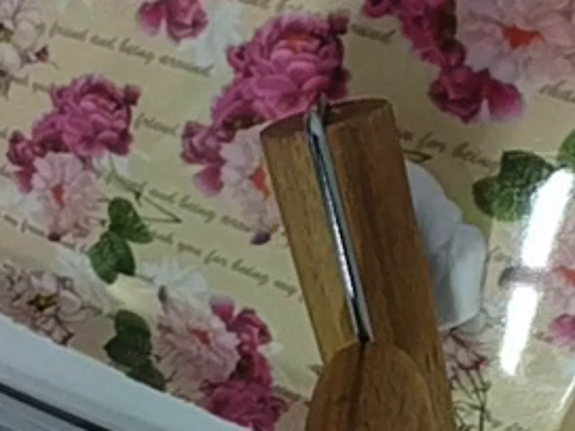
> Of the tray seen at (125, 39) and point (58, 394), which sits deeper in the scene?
point (58, 394)
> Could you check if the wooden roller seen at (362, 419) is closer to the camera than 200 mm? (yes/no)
yes
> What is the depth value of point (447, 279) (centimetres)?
19.1 cm
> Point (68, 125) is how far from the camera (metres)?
0.236 m
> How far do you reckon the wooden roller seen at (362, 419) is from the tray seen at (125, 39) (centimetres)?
14.4 cm
